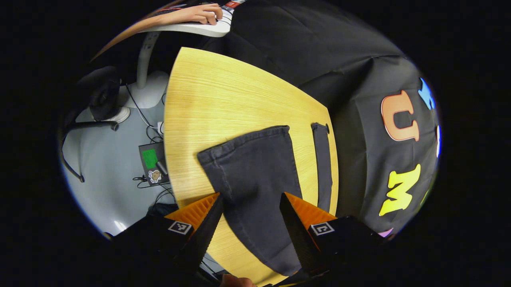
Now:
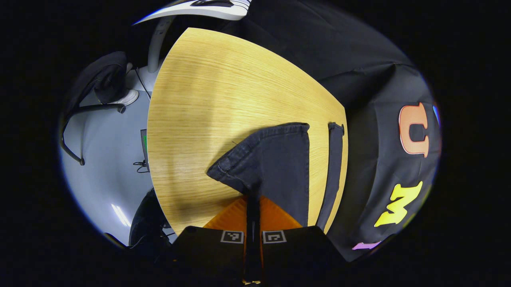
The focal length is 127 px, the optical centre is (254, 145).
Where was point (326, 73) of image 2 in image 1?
[306, 78]
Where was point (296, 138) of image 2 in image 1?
[279, 139]
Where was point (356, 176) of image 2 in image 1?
[348, 170]
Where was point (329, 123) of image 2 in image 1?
[312, 124]
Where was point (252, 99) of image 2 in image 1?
[242, 110]
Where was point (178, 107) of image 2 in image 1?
[186, 120]
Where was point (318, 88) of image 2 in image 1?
[298, 94]
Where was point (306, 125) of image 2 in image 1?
[287, 126]
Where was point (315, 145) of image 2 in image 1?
[300, 144]
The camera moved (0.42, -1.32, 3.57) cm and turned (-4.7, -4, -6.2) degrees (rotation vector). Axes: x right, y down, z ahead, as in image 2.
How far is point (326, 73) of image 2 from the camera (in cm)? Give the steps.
Match in image 1: (306, 78)
Lens distortion: too large to triangulate
Estimated depth ≈ 51.7 cm
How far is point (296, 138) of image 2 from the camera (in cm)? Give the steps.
Match in image 1: (279, 139)
Lens distortion: small
Corrected for the turn = (279, 139) rotated by (4.7, 4, 6.2) degrees = (290, 132)
Parallax in x = 290 - 296 = -6 px, too small to triangulate
Estimated depth ≈ 19.5 cm
